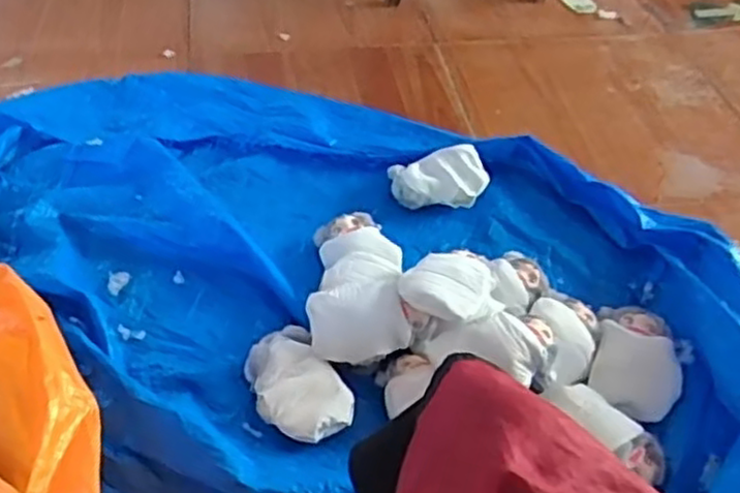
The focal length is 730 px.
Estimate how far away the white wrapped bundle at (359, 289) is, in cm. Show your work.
Endpoints: (358, 212), (358, 366)
Real size ≈ 24.6 cm
Apparent size = 366 − 212 = 154 px
Distance = focal length × real size ÷ apparent size = 730 × 24.6 ÷ 154 = 116.6 cm
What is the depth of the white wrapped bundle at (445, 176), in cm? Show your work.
Endpoints: (392, 195), (486, 170)
Real size ≈ 18.6 cm
Apparent size = √((486 − 392)² + (195 − 170)²) = 97 px
Distance = focal length × real size ÷ apparent size = 730 × 18.6 ÷ 97 = 140.0 cm
